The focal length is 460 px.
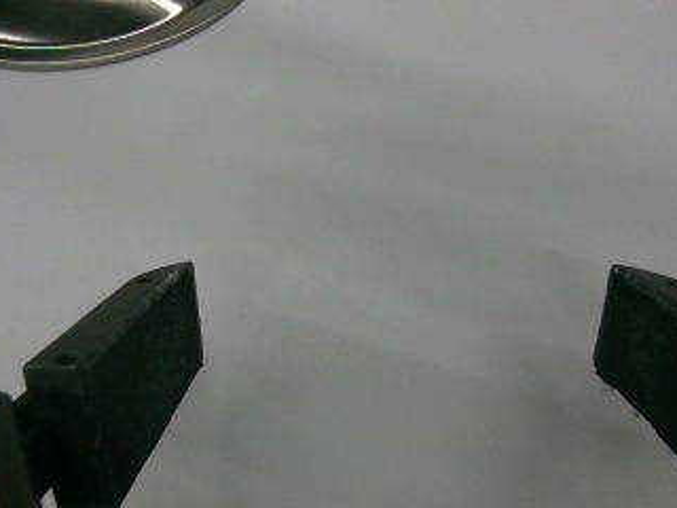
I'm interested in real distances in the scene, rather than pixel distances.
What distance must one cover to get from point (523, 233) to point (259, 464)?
91mm

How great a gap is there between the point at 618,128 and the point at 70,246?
0.559 feet

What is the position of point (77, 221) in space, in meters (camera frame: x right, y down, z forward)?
(-0.074, -0.009, 0.132)

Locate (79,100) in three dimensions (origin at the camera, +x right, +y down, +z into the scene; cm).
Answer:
(-8.6, -5.1, 15.5)

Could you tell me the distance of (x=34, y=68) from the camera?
0.162 metres

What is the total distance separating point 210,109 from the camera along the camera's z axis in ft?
0.499

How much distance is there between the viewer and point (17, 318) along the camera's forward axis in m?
0.118

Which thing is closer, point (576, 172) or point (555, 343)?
point (555, 343)

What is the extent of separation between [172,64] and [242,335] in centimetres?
10.4

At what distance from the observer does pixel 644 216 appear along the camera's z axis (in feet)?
0.425

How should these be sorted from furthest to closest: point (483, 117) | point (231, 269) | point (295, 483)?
point (483, 117) → point (231, 269) → point (295, 483)

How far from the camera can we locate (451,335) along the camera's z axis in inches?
4.49

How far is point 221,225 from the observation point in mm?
131

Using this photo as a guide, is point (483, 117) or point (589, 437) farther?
point (483, 117)

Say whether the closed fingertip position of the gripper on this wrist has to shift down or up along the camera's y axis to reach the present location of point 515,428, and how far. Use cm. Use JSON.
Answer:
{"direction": "down", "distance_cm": 3.3}

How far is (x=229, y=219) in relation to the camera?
0.132 m

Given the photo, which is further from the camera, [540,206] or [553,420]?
[540,206]

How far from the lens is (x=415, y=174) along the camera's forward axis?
0.452ft

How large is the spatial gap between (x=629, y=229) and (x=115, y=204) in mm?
148

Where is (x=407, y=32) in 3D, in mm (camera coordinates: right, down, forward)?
(26, -82, 170)

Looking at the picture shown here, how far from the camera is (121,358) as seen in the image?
0.061 meters

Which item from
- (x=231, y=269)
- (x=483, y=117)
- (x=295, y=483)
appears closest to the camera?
(x=295, y=483)

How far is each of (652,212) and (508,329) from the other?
0.198 feet

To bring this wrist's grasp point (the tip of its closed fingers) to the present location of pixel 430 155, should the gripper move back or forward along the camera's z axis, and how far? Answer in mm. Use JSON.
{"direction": "forward", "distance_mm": 29}

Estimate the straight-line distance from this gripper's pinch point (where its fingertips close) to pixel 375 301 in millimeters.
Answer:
10

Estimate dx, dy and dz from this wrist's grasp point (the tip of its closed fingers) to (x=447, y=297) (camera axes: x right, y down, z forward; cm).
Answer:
(1.5, 0.5, 0.7)

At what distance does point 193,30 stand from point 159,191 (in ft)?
0.235
